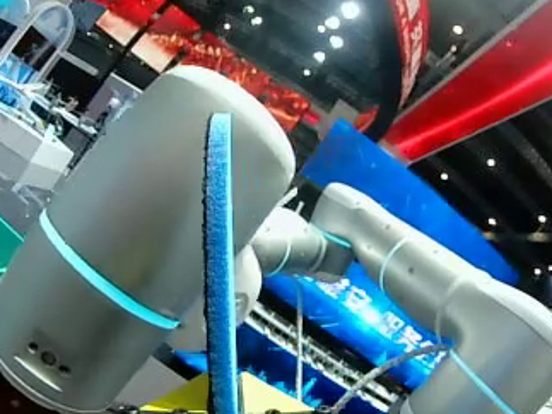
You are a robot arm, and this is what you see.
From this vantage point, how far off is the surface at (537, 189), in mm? 4414 mm
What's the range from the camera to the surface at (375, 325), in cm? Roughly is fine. 227 cm
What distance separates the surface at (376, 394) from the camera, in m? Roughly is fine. 2.33 m
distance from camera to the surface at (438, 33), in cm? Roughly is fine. 381 cm
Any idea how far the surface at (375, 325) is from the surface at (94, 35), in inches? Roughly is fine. 241 in
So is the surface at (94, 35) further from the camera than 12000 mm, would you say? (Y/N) N
